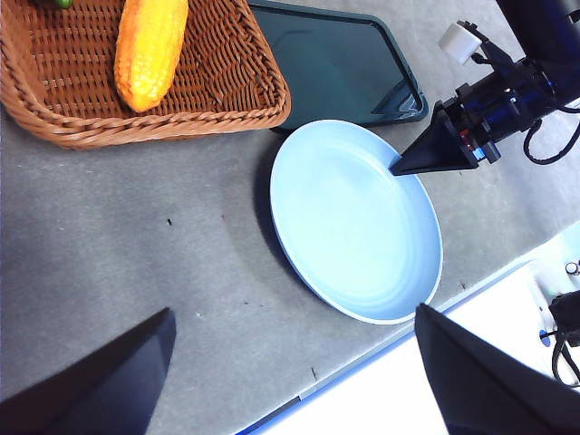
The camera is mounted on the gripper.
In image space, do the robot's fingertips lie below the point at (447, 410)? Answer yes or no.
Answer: No.
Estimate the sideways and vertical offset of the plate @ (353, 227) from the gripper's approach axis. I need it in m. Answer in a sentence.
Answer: The sideways and vertical offset from the gripper's axis to the plate @ (353, 227) is 0.055 m right and 0.079 m down.
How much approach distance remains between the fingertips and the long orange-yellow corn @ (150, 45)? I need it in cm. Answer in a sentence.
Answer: The axial distance from the jaws to the long orange-yellow corn @ (150, 45) is 21.1 cm.
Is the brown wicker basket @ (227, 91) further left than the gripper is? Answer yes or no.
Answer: Yes.
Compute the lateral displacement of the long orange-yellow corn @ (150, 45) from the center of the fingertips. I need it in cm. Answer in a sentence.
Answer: The lateral shift required before the jaws line up with the long orange-yellow corn @ (150, 45) is 10.4 cm left.
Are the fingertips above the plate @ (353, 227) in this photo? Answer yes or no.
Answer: No.
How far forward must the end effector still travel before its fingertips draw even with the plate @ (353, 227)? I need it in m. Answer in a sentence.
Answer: The along-axis distance from the fingertips to the plate @ (353, 227) works out to 0.270 m.
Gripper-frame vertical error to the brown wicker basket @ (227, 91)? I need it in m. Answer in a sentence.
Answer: For the arm to point straight at the brown wicker basket @ (227, 91), its up/down shift in the gripper's frame is 0.049 m up.
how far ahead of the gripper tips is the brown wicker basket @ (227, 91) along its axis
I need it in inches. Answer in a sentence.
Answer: Along the tool axis, the brown wicker basket @ (227, 91) sits beyond the tool tip by 10.6 in.
